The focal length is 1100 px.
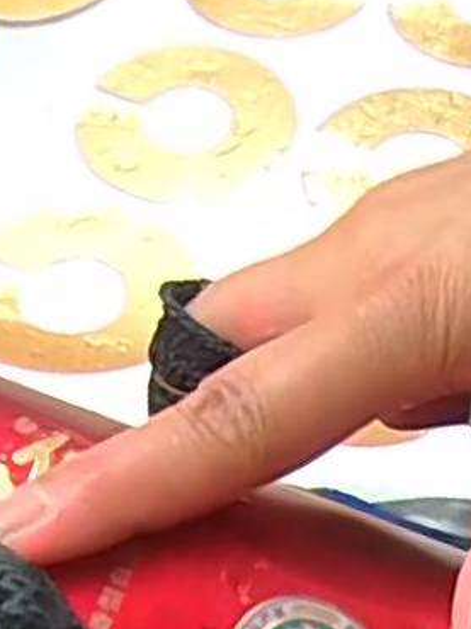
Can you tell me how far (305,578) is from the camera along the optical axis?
0.623 ft

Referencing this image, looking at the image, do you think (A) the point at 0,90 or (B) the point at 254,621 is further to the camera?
(A) the point at 0,90

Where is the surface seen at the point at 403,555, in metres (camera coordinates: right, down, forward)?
(0.032, 0.046, 0.211)

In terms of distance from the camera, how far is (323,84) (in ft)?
1.453

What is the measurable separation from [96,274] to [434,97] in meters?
0.152

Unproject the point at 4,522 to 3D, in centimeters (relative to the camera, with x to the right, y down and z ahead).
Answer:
(-3.6, 3.3, 17.3)

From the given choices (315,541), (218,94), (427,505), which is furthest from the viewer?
(218,94)

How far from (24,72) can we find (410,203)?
279mm

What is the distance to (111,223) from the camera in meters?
0.402

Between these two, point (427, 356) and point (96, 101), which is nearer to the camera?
point (427, 356)

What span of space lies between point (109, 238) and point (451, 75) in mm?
153

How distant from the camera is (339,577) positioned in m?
0.194

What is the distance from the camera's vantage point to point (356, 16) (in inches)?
17.88

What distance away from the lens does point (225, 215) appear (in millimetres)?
404

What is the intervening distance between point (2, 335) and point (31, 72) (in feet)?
0.464

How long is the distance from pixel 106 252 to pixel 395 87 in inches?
5.35

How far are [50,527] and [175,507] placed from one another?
0.069 feet

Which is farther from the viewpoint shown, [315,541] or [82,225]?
[82,225]

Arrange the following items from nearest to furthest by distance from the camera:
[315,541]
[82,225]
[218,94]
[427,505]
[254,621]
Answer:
[254,621], [315,541], [427,505], [82,225], [218,94]

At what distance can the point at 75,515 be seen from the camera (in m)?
0.176

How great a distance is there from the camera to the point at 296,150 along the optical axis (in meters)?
0.424

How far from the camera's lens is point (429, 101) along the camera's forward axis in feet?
1.409

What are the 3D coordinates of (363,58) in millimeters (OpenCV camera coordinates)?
(51, -103, 448)
